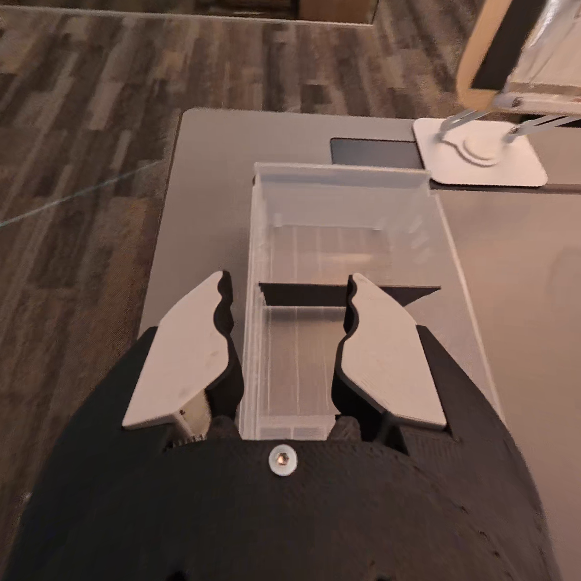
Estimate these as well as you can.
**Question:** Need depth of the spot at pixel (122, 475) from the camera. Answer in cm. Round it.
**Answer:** 5 cm

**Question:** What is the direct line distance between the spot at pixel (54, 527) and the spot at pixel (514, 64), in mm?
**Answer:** 482 mm

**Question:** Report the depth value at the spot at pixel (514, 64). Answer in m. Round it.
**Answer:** 0.28 m

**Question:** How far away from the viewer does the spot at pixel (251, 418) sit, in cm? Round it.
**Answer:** 22 cm

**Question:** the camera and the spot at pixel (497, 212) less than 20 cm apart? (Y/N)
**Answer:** N

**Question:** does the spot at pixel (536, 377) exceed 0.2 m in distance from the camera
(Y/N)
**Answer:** Y

